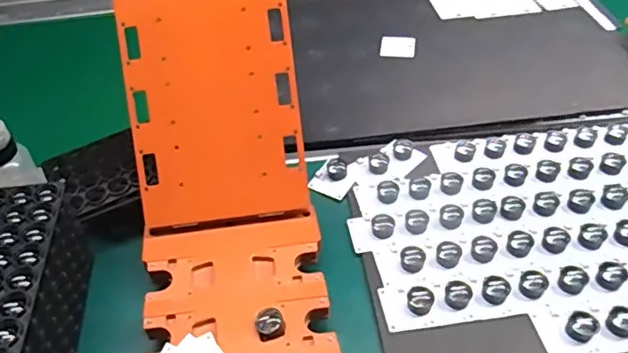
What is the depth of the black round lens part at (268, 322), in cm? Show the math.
Edges: (270, 307), (270, 340)
Actual size ≈ 2.7 cm
Apparent size = 340 - 307 = 33 px
Focal length ≈ 550 px
Distance = focal length * actual size / apparent size = 550 * 2.7 / 33 = 45.0 cm
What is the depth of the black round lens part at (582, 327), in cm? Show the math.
Edges: (568, 318), (597, 332)
Actual size ≈ 2.6 cm
Apparent size = sqrt((597 - 568)^2 + (332 - 318)^2) = 32 px
Distance = focal length * actual size / apparent size = 550 * 2.6 / 32 = 44.7 cm
